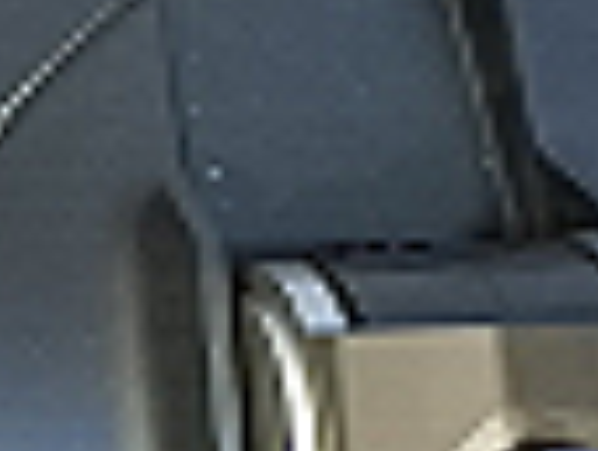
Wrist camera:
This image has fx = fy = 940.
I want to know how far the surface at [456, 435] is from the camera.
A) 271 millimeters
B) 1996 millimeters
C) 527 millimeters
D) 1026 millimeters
A
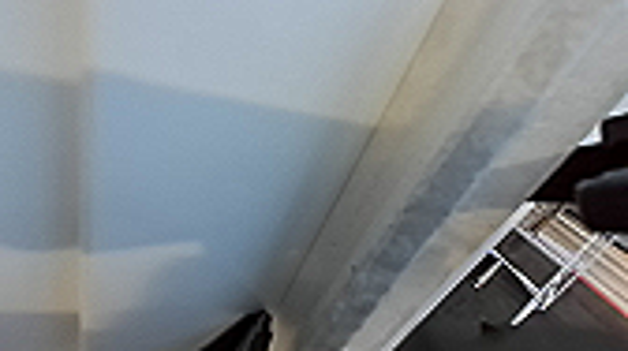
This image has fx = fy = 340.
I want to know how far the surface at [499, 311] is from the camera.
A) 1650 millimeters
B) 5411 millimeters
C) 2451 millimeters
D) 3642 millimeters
A
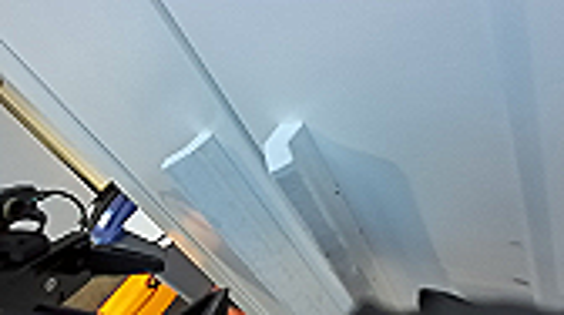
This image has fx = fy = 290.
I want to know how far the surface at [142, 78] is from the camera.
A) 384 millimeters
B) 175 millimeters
B
